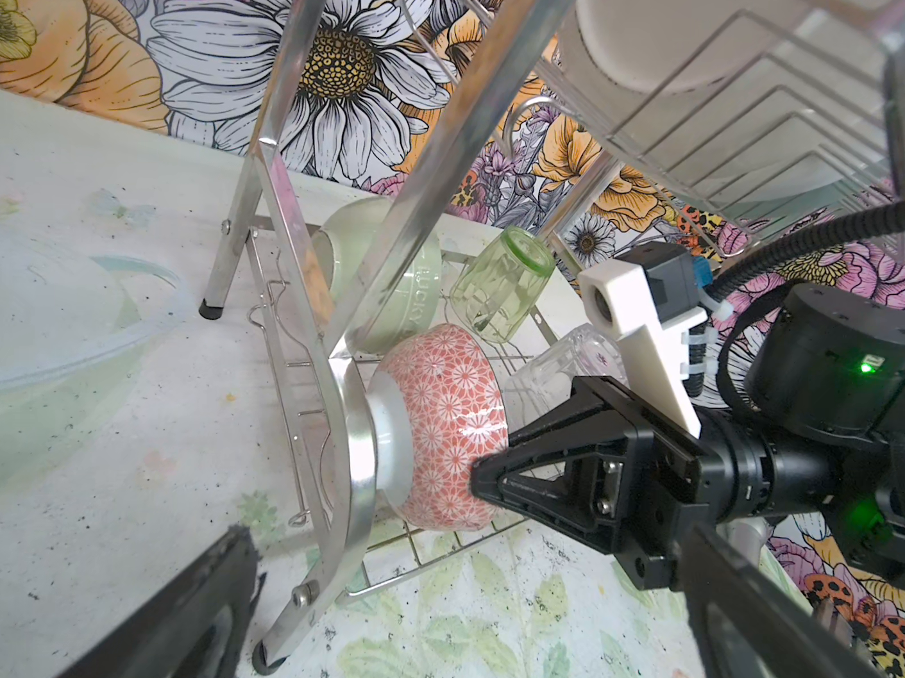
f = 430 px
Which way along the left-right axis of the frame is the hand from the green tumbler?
Left
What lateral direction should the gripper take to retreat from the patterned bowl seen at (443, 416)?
Right
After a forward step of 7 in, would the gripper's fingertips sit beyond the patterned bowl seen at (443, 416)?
Yes
